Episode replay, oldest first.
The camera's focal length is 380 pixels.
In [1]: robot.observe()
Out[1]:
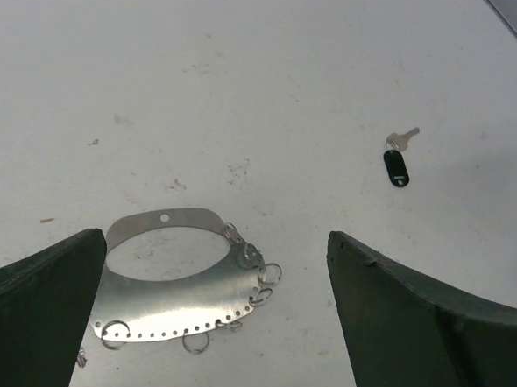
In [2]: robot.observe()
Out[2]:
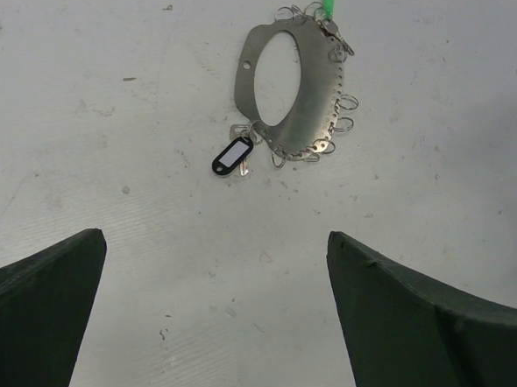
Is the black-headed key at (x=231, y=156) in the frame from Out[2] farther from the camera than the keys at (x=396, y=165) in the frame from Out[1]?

No.

